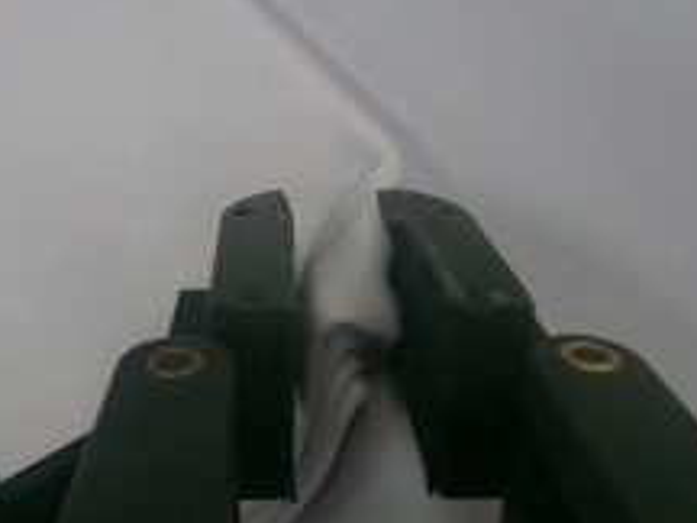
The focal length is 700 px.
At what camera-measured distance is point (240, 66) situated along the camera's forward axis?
12.5 cm

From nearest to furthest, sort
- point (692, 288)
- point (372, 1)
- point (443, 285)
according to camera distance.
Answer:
point (443, 285)
point (692, 288)
point (372, 1)

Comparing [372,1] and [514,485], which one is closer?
[514,485]

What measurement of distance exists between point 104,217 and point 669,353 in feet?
0.30

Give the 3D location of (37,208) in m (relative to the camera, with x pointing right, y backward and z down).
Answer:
(-0.055, -0.120, -0.009)

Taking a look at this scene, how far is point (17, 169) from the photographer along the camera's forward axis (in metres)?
0.12

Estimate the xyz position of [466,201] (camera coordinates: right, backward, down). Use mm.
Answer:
(19, -116, -10)

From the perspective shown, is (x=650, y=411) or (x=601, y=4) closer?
(x=650, y=411)

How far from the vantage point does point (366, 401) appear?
3.78 inches

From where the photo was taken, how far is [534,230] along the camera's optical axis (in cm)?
11.3

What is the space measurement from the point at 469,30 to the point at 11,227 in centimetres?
8.8

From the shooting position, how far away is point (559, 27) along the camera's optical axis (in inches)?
4.93

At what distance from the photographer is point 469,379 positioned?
7.5cm

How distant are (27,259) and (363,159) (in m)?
0.06

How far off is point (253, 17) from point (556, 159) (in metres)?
0.06

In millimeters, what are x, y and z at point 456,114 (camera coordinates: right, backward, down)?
(18, -121, -25)

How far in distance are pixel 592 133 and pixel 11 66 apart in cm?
10.6

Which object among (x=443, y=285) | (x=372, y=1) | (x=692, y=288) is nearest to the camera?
(x=443, y=285)

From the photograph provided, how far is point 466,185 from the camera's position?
0.12m

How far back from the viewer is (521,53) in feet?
0.41

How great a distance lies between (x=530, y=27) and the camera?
12.6cm

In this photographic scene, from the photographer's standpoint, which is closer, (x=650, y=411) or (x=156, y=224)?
(x=650, y=411)

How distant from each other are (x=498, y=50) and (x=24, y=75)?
0.288 feet
